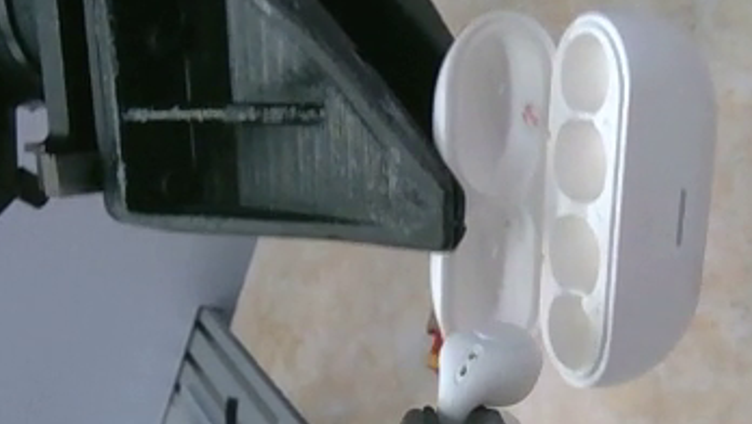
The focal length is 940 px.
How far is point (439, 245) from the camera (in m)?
0.163
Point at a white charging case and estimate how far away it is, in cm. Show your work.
Location: (575, 120)
Edge pixels: (568, 381), (577, 18)
Span in pixels = √((577 − 568)² + (381 − 18)²) = 363 px
True span ≈ 6.4 cm
Depth = focal length × true span ÷ span in pixels = 940 × 6.4 ÷ 363 = 16.6 cm
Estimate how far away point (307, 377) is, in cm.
62.9
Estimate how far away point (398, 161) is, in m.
0.164
